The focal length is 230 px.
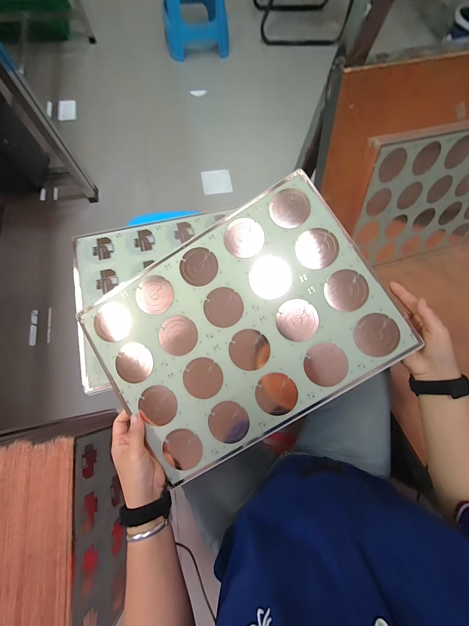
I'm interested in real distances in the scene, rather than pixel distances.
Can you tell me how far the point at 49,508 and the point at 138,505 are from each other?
0.170m

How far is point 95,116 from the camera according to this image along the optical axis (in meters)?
1.587

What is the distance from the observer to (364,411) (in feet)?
1.432

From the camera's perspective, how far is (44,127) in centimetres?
75.8

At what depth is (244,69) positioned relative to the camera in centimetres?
159.0

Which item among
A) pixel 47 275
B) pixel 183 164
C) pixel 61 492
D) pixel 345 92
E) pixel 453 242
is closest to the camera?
pixel 61 492

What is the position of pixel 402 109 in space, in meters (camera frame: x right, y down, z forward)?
(0.332, -0.402, 0.460)

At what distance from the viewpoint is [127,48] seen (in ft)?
4.760

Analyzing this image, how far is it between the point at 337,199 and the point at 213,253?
358 mm

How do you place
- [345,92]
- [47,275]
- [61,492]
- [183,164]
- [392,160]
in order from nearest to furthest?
[61,492], [345,92], [392,160], [47,275], [183,164]

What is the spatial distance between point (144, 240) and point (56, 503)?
1.602 ft

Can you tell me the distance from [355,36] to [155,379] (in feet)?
2.053

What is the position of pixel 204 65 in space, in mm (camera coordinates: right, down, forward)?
(-204, -1686, 1585)

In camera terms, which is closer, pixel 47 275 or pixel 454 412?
pixel 454 412

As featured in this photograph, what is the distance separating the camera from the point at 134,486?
1.076ft

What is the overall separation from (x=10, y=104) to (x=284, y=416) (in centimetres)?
125.1

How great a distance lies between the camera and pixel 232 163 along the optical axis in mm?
2064

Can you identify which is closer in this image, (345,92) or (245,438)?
(245,438)

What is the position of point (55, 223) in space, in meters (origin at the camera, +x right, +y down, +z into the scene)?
(-0.824, -0.412, 1.074)

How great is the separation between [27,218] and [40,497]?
105.3cm

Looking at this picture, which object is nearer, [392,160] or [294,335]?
[294,335]

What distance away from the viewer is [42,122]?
2.456 ft

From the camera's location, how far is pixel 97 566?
0.399 m
